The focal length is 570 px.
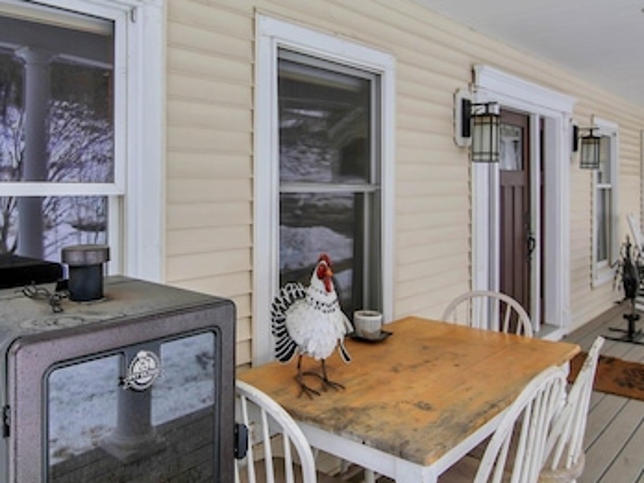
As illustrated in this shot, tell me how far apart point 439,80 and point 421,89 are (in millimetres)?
263

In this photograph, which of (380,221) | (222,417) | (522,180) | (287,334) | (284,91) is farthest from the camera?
(522,180)

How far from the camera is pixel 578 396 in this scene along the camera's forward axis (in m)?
2.22

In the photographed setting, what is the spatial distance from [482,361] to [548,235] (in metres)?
3.58

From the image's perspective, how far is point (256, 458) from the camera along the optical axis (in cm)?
249

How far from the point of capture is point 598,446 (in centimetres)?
359

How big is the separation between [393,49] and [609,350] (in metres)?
3.85

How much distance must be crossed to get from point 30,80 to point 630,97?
7.78 m

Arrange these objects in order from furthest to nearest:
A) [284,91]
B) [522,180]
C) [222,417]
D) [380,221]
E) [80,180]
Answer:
[522,180] > [380,221] > [284,91] > [80,180] > [222,417]

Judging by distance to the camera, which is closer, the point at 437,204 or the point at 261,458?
the point at 261,458

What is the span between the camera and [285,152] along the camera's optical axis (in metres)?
2.69

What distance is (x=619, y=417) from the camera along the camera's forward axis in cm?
402

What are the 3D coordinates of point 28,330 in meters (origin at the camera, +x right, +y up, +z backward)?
(-0.58, -0.17, -1.10)

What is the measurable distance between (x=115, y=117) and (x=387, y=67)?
1.71 metres

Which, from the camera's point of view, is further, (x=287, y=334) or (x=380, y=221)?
(x=380, y=221)

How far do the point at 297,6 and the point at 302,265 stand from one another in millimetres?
1244

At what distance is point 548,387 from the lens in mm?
2032

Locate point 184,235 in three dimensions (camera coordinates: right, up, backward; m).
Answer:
(-0.53, 0.03, -2.15)

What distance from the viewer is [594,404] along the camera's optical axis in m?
4.22

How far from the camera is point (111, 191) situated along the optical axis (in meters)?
1.91

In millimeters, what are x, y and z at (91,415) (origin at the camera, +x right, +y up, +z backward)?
(-485, -361, -1190)

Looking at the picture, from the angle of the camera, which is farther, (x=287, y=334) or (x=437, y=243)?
(x=437, y=243)

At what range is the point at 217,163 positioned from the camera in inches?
88.7
